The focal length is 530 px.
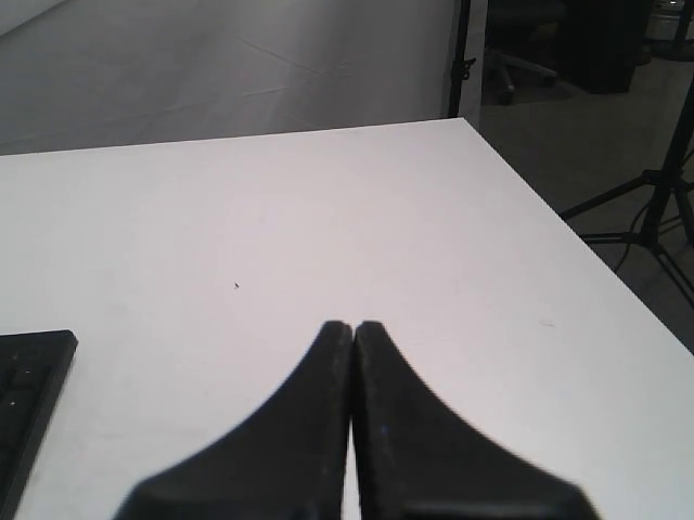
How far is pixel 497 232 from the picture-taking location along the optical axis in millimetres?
479

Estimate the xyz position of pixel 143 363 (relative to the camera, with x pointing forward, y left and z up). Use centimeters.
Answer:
(35.1, 13.2, -8.1)

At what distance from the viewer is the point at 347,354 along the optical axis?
0.320 feet

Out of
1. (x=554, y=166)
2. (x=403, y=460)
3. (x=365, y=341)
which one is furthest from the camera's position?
(x=554, y=166)

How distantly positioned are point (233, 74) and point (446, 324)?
0.864m

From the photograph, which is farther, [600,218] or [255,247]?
[600,218]

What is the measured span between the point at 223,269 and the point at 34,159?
12.94 inches

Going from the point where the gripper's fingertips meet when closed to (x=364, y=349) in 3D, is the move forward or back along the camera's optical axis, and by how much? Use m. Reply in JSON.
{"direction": "back", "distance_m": 0.020}

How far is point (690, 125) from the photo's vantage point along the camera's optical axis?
1.260 metres

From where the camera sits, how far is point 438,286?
0.415 m

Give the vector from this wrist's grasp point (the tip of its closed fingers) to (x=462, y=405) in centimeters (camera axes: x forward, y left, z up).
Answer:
(19.9, -6.8, -6.6)

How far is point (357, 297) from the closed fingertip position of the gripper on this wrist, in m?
0.285

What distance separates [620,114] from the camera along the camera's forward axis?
9.844 feet

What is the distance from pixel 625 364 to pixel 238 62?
936 mm

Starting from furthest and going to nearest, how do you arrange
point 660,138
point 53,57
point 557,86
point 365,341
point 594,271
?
point 557,86
point 660,138
point 53,57
point 594,271
point 365,341

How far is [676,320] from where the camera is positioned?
1523mm

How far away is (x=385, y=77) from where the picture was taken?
115.0 centimetres

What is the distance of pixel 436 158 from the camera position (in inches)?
24.05

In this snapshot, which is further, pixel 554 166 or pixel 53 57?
pixel 554 166

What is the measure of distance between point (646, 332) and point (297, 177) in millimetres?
354

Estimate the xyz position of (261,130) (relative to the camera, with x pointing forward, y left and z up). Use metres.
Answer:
(1.156, 0.182, 0.234)

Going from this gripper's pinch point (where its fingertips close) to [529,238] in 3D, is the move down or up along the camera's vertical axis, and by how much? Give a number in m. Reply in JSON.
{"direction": "up", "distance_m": 0.034}

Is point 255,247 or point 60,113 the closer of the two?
point 255,247

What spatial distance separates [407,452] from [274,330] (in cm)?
31.8

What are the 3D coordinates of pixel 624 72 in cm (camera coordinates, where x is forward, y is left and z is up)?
(337.0, -173.6, 104.3)

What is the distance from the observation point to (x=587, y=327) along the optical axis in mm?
375

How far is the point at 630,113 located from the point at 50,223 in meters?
3.208
